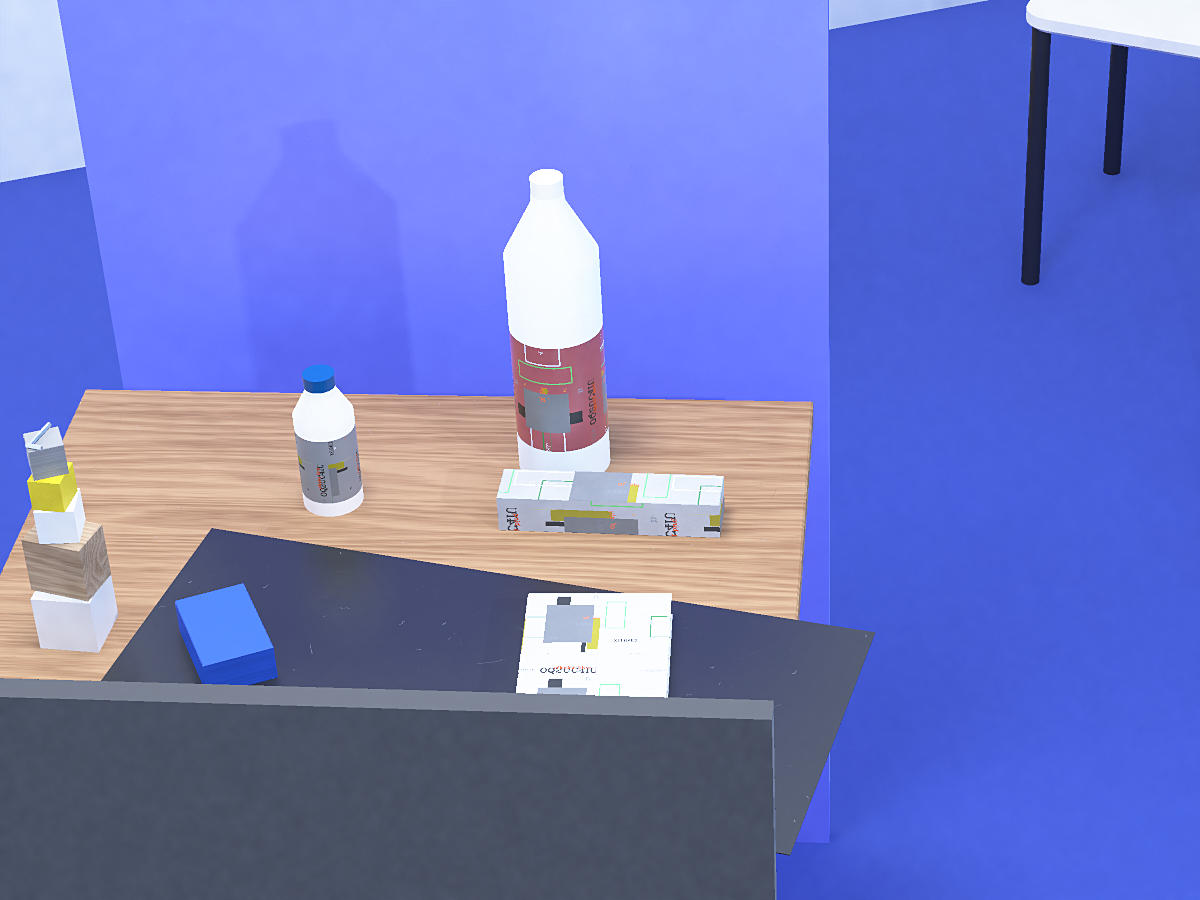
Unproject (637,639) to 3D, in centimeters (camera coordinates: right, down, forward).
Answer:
(3.2, 16.4, 241.9)

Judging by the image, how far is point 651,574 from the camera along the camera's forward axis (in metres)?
2.54

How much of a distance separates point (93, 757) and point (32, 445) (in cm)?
52.7

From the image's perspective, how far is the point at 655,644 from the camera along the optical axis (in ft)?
7.91

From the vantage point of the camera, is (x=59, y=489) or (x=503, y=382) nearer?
(x=59, y=489)

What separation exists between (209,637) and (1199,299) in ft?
7.33

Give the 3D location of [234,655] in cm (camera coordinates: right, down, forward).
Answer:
(-31.6, 17.7, 241.1)

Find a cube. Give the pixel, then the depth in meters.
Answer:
[61,523], 2.417 meters

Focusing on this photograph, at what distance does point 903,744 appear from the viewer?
3.42m

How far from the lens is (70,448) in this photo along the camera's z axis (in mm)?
2754

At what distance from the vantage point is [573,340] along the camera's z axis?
257.1cm

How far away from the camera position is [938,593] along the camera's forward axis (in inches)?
144.49

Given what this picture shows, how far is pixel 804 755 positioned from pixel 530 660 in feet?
0.83

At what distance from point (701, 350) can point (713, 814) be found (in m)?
1.08

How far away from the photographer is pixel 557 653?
7.900 feet

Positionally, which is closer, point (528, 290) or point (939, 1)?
point (528, 290)

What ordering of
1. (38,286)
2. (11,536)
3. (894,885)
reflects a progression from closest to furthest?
1. (894,885)
2. (11,536)
3. (38,286)

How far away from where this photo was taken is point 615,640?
2.42 meters
